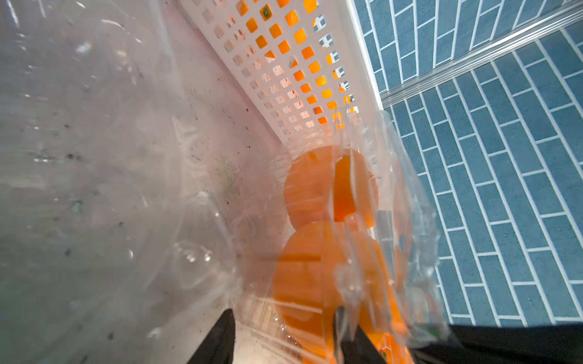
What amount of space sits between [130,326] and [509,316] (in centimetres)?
69.4

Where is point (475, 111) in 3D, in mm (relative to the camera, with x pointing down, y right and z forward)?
(-211, 518, 552)

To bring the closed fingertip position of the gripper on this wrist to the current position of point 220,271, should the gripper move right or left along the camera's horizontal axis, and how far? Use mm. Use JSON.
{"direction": "left", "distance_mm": 42}

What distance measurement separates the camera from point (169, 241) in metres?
0.110

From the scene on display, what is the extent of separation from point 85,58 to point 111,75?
1.0cm

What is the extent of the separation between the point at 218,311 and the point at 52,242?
8.4cm

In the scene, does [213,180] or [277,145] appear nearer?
[213,180]

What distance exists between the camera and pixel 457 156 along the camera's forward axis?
1.816ft

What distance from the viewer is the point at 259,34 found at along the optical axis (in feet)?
0.516

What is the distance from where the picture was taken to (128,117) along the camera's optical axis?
10.8cm

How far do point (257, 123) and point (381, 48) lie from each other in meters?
0.530

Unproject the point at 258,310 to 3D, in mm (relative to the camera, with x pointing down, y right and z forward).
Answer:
(78, -19, 147)

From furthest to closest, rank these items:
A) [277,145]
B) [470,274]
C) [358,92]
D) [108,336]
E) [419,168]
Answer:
[419,168]
[470,274]
[277,145]
[358,92]
[108,336]

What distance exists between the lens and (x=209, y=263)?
127 mm

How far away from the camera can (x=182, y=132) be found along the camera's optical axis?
0.132 metres

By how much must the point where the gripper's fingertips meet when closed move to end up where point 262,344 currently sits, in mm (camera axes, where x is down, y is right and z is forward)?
(50, -16, 51)

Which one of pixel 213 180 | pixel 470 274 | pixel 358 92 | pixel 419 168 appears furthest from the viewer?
pixel 419 168

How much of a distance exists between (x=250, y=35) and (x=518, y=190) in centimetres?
66.5

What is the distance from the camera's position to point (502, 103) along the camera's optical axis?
0.525m

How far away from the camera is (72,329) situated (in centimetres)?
7.5

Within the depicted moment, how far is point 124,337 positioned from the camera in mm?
86

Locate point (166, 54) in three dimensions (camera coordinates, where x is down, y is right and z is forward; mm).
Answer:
(-87, -78, 135)

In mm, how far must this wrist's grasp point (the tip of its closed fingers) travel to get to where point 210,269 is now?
56

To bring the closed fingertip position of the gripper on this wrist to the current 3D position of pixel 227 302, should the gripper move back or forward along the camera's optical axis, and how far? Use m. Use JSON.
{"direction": "forward", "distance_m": 0.036}

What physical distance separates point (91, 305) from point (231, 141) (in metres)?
0.124

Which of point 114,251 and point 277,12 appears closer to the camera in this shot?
point 114,251

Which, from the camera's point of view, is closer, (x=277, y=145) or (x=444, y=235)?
(x=277, y=145)
